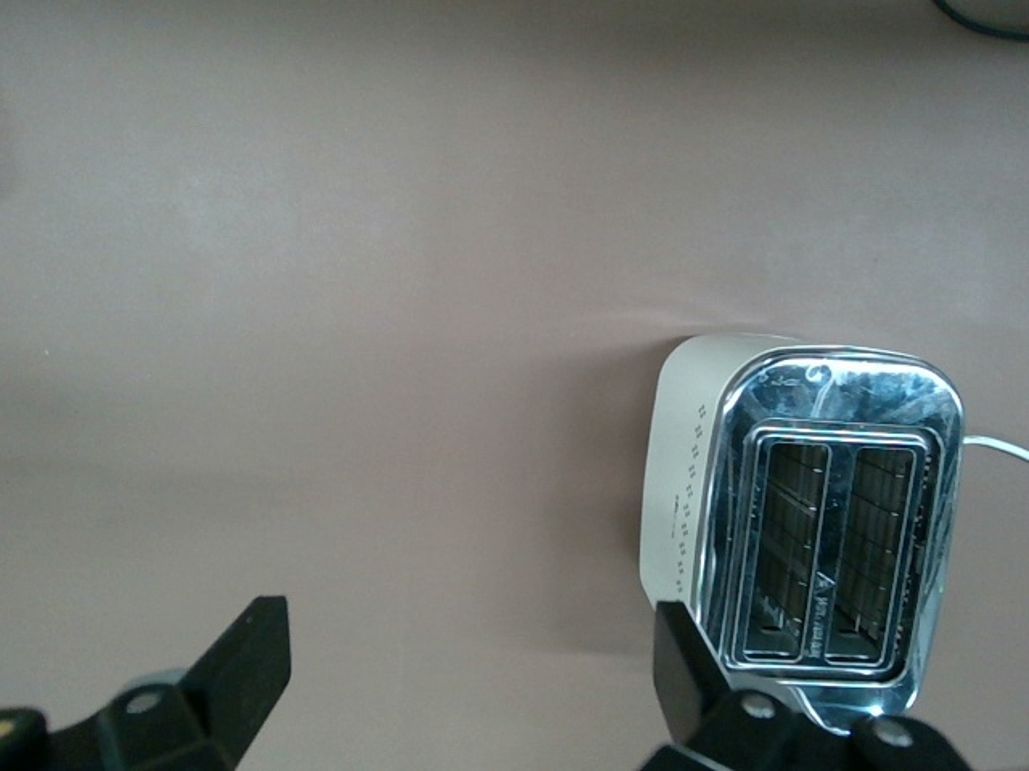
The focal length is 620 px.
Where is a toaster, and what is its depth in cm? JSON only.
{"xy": [801, 474], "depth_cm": 38.4}
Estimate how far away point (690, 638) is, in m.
0.127
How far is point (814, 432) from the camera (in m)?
0.364
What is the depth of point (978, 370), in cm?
54.8
